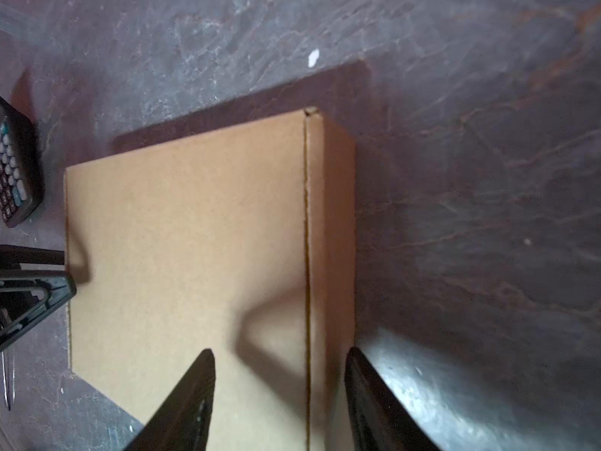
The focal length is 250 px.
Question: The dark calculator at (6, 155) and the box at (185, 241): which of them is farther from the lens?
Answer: The dark calculator is more distant.

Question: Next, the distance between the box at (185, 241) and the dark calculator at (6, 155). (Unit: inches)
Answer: Roughly 14.8 in.

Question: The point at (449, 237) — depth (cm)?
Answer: Maybe 10.4 cm.

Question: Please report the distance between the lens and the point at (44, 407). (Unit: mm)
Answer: Its depth is about 311 mm.

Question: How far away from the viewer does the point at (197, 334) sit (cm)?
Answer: Around 11.2 cm.

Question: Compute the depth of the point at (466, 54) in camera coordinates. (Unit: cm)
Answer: It's about 9.9 cm away.

